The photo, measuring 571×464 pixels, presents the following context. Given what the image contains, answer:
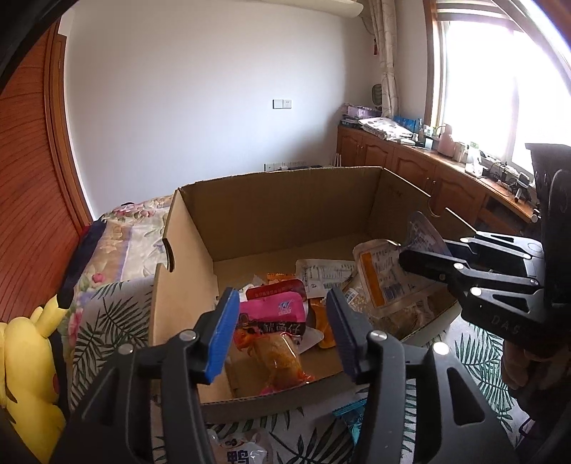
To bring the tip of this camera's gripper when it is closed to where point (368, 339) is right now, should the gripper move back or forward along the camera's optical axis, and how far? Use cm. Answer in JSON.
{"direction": "back", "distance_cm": 6.0}

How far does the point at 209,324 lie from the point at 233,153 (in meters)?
1.909

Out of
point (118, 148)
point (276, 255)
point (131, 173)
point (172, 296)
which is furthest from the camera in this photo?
point (131, 173)

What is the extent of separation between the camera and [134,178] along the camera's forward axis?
1.536m

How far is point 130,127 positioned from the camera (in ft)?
4.208

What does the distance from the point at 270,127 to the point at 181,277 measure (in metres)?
1.870

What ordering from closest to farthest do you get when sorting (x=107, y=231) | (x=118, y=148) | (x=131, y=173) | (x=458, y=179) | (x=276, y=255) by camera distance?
1. (x=276, y=255)
2. (x=107, y=231)
3. (x=458, y=179)
4. (x=118, y=148)
5. (x=131, y=173)

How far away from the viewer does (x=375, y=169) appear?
12.08 inches

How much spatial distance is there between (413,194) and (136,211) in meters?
1.139

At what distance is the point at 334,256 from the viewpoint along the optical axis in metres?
0.326

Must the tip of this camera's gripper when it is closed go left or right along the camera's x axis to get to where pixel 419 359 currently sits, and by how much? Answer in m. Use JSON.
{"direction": "right", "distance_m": 0.050}

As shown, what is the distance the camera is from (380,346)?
65mm

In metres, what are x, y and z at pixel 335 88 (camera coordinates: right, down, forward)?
(0.487, -1.416, 1.699)

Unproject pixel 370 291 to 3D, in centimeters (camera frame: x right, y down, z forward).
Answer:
(7.0, 4.4, 16.4)

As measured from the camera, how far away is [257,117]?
5.453 feet

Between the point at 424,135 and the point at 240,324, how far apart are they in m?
1.817

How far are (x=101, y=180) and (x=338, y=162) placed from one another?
2.312m

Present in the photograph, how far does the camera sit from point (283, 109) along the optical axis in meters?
1.693

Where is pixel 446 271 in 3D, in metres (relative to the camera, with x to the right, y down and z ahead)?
(0.104, 0.022, 0.111)

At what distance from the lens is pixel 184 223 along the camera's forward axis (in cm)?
22.4

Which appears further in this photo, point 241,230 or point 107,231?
point 107,231

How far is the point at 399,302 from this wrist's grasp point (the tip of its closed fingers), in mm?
92

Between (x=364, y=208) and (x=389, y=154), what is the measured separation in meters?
1.412

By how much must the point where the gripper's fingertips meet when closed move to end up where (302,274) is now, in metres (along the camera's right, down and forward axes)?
(0.024, 0.012, 0.142)

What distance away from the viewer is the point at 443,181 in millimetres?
1056

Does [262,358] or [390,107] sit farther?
[390,107]
